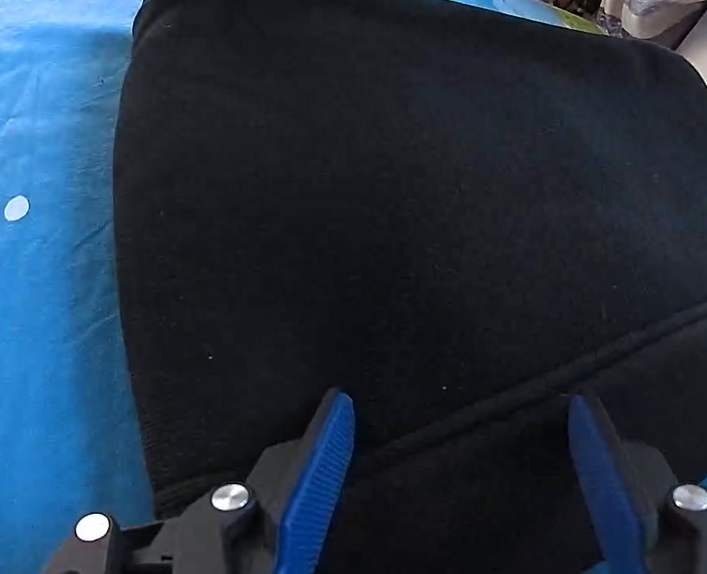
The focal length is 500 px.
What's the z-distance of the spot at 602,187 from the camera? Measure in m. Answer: Roughly 0.17m.
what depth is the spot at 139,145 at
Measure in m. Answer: Roughly 0.16m.
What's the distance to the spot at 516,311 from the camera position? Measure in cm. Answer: Roughly 13cm.
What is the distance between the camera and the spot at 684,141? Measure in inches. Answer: Roughly 8in.
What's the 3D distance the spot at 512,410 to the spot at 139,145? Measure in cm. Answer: Roughly 14cm.
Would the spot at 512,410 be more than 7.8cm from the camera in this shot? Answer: Yes.
